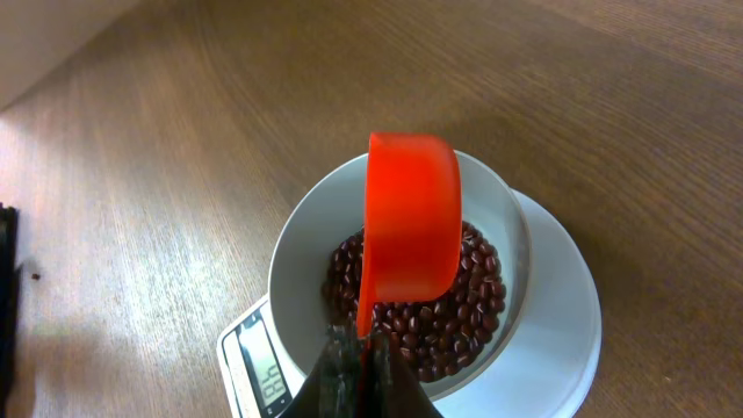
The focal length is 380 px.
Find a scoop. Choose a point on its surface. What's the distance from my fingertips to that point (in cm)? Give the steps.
Where the fingertips would meet: at (367, 346), depth ≈ 9.5 cm
Scoop: at (413, 186), depth ≈ 10.4 cm
Ahead = object depth - fingertip depth = 10.4 - 9.5 = 0.9 cm
Right of the fingertips ≈ 1.3 cm
Down from the fingertips ≈ -4.1 cm
Distance = sqrt(ahead^2 + right^2 + down^2) = sqrt(0.9^2 + 1.3^2 + (-4.1)^2) = 4.4 cm
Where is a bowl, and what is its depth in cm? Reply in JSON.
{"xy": [326, 220], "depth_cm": 20.8}
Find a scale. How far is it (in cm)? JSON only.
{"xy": [535, 381], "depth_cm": 16.3}
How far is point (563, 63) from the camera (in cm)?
28.8
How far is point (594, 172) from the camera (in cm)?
23.8
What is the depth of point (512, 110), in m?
0.28
